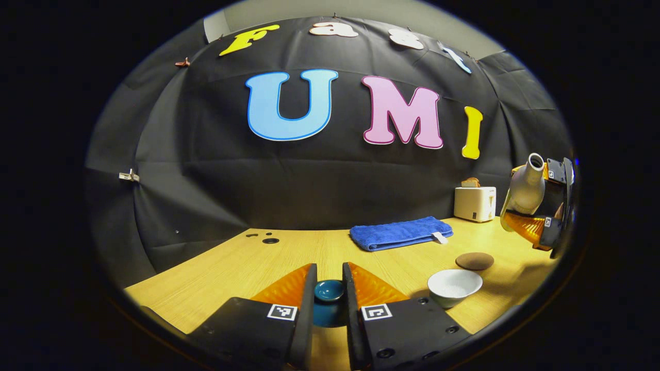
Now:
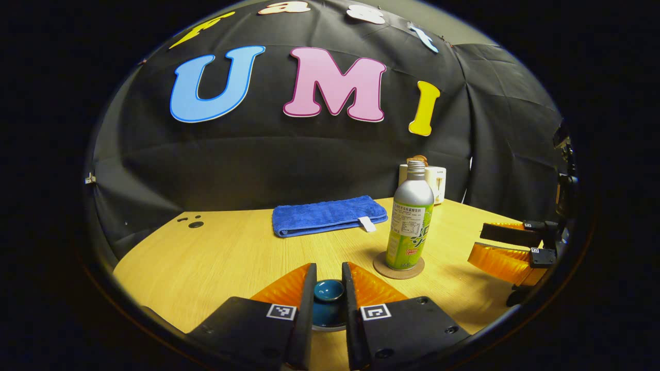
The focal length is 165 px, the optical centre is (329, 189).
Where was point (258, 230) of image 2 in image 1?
[343, 246]
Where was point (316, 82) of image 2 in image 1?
[388, 112]
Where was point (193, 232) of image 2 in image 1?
[269, 247]
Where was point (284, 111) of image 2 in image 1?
[365, 138]
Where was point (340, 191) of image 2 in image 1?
[408, 213]
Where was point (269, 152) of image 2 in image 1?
[351, 175]
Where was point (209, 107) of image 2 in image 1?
[293, 127]
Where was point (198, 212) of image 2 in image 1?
[267, 230]
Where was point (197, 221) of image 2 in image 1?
[271, 238]
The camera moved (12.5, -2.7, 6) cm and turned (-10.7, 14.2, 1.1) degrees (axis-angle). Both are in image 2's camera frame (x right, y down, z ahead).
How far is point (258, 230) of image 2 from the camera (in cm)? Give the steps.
Same point in image 1: (343, 246)
Lens distortion: too large to triangulate
Depth ≈ 42.4 cm
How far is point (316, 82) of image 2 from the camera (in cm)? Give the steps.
Same point in image 1: (388, 112)
Lens distortion: too large to triangulate
Depth ≈ 42.8 cm
